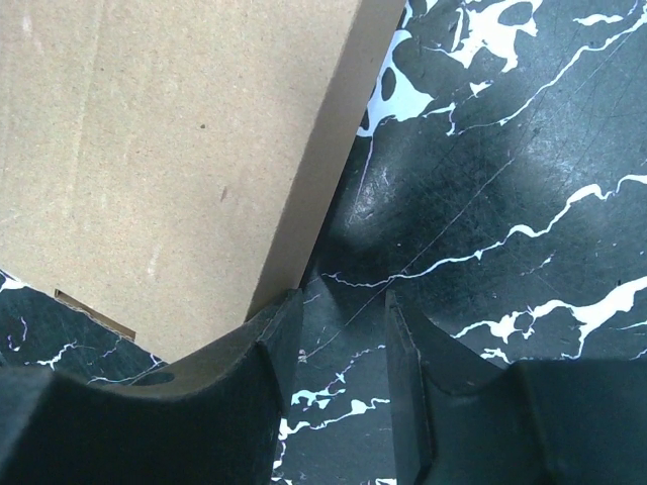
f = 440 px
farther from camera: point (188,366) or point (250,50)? point (250,50)
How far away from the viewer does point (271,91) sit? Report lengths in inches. About 4.1 in from the camera.
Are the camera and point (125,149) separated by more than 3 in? Yep
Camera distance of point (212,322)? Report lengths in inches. Roughly 4.9 in from the viewpoint.
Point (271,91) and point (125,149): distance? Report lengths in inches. About 1.7 in, straight-line.
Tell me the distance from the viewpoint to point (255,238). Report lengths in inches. I'd say 4.5 in.
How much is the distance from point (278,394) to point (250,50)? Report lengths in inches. Straight line: 3.3 in.
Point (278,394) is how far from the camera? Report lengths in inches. 4.4 in from the camera.
